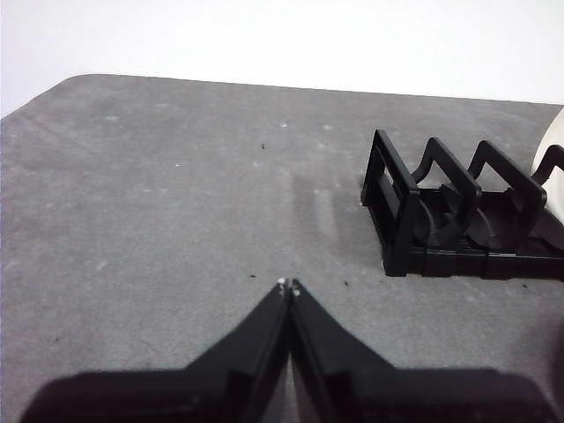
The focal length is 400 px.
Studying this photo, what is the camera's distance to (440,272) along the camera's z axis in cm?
32.5

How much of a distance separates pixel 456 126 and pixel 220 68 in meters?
0.424

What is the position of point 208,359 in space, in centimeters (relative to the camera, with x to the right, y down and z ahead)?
(-1.6, 3.0, 8.2)

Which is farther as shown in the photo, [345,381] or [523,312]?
[523,312]

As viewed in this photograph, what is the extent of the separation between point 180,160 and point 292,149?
0.464ft

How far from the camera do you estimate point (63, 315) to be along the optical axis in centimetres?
26.4

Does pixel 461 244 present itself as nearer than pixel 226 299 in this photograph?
No

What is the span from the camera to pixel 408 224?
301mm

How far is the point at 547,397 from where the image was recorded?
24.1 centimetres

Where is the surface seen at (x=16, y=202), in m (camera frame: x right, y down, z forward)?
(-0.249, -0.009, 0.368)

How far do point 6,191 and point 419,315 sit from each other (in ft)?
1.264

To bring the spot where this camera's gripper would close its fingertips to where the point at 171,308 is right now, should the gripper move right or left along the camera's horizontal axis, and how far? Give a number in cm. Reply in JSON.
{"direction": "left", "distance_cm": 8.0}

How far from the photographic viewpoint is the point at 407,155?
0.530 metres

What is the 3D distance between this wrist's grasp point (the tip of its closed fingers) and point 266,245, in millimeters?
211

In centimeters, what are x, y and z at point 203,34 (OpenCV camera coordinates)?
(-15.0, -31.2, 70.6)

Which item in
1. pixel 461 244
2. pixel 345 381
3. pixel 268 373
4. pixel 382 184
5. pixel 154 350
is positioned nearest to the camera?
pixel 345 381

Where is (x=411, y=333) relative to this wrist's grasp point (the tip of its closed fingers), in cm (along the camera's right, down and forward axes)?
(8.4, 5.6, 14.2)

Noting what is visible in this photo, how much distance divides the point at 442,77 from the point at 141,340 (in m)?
0.725

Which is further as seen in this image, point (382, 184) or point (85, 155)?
point (85, 155)

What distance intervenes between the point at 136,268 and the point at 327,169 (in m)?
0.251

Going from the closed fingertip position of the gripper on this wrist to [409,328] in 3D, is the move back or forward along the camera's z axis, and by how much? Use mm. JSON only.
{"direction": "forward", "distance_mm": 146}

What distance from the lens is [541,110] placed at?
2.425 feet

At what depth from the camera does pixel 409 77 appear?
2.507ft

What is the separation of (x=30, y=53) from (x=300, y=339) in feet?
2.690

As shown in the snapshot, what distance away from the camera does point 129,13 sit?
2.238 feet

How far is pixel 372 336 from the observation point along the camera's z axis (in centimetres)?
27.0

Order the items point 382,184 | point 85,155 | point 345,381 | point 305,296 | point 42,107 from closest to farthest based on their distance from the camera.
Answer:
point 345,381 < point 305,296 < point 382,184 < point 85,155 < point 42,107
